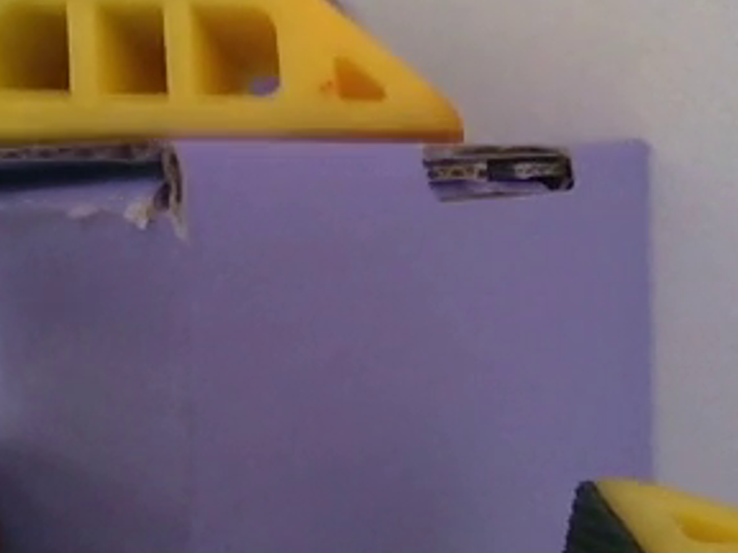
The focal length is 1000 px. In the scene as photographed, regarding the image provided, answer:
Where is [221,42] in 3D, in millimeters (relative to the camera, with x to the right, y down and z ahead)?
(-16, -26, 108)

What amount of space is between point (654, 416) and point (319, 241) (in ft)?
0.285

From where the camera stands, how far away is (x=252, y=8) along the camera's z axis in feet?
0.344

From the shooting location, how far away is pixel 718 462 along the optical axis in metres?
0.154

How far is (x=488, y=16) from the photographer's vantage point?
0.540 ft

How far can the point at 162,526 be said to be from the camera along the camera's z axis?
3.18 inches

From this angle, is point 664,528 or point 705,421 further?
point 705,421

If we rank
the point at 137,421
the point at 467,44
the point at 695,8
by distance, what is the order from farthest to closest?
the point at 467,44
the point at 695,8
the point at 137,421

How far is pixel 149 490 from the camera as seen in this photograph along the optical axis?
0.265 ft

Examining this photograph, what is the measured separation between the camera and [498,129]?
0.166m

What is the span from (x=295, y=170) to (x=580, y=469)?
0.067m

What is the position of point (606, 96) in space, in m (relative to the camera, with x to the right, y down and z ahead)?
(0.036, -0.028, 0.156)

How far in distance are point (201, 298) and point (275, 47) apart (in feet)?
0.129

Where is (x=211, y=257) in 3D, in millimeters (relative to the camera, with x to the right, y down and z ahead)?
(-13, -2, 80)

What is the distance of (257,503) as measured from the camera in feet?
0.277

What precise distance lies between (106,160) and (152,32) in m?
0.029

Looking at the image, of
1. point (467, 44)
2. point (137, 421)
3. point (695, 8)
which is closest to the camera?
point (137, 421)

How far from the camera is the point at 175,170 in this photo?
7.7 centimetres

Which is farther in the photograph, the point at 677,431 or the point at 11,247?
the point at 677,431

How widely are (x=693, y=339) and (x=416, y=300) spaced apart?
69 millimetres

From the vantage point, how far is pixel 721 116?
5.80 inches

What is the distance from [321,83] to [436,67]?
69 millimetres

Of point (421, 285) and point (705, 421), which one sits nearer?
point (421, 285)
